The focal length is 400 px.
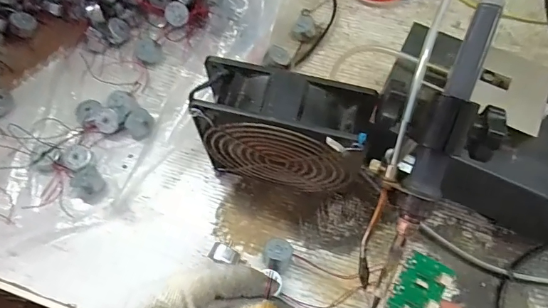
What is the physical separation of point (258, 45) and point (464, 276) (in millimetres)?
270

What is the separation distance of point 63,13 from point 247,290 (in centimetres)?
34.2

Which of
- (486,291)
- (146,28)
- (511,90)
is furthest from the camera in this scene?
(146,28)

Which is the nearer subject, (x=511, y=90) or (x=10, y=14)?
(x=511, y=90)

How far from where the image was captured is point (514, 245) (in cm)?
33.6

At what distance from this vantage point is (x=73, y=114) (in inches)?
14.91

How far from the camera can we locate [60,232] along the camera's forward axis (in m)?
0.338

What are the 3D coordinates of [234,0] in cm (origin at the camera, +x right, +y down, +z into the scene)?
(-3.6, -14.0, 36.0)

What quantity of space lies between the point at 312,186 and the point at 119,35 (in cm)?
25.5

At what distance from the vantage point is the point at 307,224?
0.345 metres

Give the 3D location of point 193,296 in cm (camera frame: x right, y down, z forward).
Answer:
(-5.1, 9.0, 25.2)

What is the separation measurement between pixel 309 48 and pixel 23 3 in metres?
0.296

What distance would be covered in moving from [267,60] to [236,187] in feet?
0.429

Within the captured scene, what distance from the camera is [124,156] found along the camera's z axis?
365 millimetres

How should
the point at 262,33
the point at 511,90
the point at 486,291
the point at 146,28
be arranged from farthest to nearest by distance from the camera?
the point at 146,28 > the point at 262,33 > the point at 486,291 > the point at 511,90

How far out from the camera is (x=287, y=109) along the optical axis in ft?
0.835

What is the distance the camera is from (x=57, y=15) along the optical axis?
0.413m

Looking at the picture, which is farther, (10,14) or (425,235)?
(10,14)

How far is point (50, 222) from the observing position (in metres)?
0.342

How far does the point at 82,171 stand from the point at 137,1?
0.185 m

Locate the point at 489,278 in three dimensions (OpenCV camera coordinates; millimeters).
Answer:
(178, 103, 325)

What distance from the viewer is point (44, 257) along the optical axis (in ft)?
1.099
